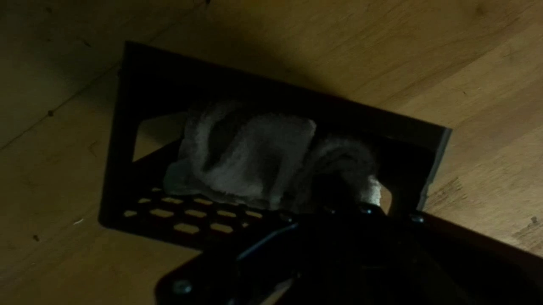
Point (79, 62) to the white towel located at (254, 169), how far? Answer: roughly 6.9 in
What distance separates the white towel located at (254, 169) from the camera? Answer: roughly 7.2 in
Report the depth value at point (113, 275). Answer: roughly 11.2 in
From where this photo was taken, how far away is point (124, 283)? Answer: roughly 11.3 in
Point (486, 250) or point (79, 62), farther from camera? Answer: point (79, 62)
